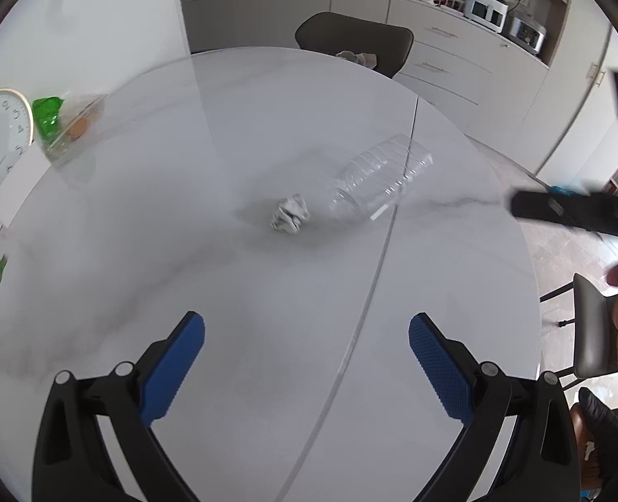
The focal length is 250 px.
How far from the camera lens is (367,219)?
0.265 meters

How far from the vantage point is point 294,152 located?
1.020 ft

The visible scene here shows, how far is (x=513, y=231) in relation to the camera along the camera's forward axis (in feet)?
0.887

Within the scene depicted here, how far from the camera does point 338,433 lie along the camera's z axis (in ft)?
0.549

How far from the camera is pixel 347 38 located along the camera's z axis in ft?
2.157

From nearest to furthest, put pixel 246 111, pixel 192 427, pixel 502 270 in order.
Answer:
pixel 192 427 < pixel 502 270 < pixel 246 111

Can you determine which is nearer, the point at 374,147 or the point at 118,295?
the point at 118,295

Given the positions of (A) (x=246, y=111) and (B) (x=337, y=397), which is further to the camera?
(A) (x=246, y=111)

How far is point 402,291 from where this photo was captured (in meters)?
0.228

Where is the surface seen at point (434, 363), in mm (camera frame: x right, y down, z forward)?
(51, 45, 86)

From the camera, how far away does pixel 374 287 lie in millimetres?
229

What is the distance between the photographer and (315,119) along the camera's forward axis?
352mm

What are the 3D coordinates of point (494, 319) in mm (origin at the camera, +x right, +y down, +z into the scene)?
(200, 75, 213)

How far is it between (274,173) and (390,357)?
235mm

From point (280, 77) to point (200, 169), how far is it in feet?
0.980

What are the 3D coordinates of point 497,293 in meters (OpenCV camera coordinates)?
(0.214, 0.049, 0.227)

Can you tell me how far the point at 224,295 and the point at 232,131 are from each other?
0.247 m

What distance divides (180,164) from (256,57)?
0.423 metres

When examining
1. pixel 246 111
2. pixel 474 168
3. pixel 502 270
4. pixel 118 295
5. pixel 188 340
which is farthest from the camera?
pixel 246 111

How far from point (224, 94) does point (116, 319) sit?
0.415 metres

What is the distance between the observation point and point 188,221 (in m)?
0.257

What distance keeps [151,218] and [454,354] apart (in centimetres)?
31.0

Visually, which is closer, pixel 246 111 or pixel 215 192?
pixel 215 192
